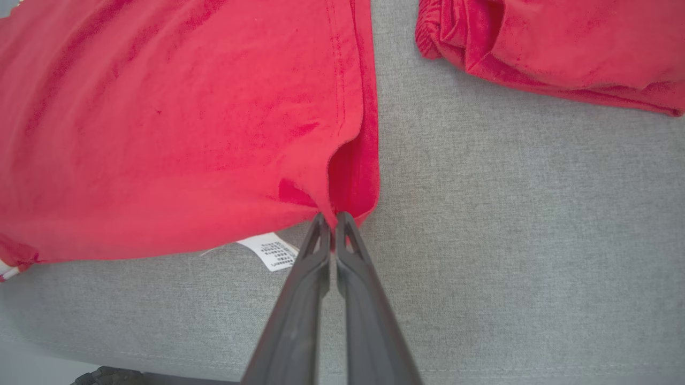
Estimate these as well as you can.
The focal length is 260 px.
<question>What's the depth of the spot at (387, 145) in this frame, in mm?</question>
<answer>164 mm</answer>
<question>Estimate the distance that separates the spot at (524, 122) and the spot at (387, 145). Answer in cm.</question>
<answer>8.3 cm</answer>
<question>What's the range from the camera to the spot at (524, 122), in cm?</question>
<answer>15.6 cm</answer>
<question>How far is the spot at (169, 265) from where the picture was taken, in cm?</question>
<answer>17.4 cm</answer>
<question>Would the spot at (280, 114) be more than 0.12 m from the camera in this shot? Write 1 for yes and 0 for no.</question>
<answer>1</answer>
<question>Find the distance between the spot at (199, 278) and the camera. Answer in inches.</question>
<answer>6.7 in</answer>
